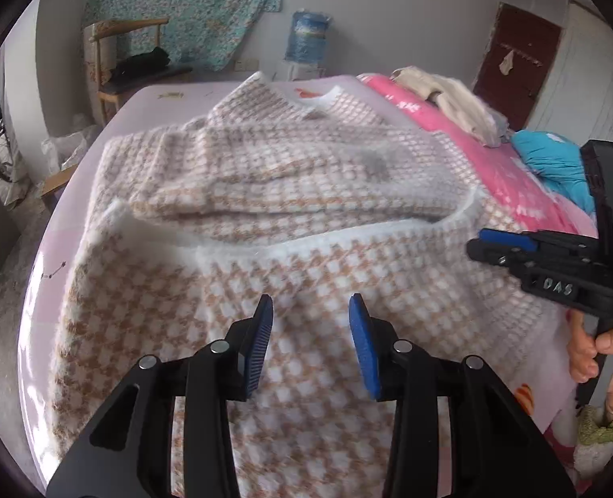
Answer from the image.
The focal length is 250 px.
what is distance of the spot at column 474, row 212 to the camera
22 cm
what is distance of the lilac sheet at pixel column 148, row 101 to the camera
34 cm
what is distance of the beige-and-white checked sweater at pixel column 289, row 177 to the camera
20 cm
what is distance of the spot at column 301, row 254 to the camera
16 cm
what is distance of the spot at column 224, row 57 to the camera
117 cm
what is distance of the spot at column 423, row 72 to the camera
51 cm
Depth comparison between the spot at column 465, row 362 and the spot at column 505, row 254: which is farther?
The spot at column 505, row 254
